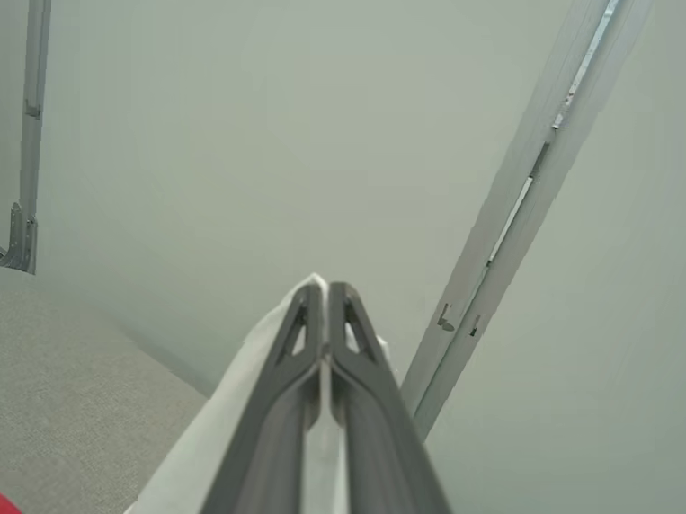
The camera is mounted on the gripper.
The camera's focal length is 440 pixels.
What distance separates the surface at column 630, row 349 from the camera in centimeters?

The camera depth at the surface at column 630, row 349 is 46 centimeters.

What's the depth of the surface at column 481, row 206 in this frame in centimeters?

In camera coordinates, the surface at column 481, row 206 has a depth of 50 centimeters.

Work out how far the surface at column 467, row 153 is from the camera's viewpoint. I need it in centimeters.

The distance from the camera to the surface at column 467, row 153 is 49 centimeters.

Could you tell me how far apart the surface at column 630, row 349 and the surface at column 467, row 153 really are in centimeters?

In the real scene, the surface at column 630, row 349 and the surface at column 467, row 153 are separated by 26 centimeters, point to point.

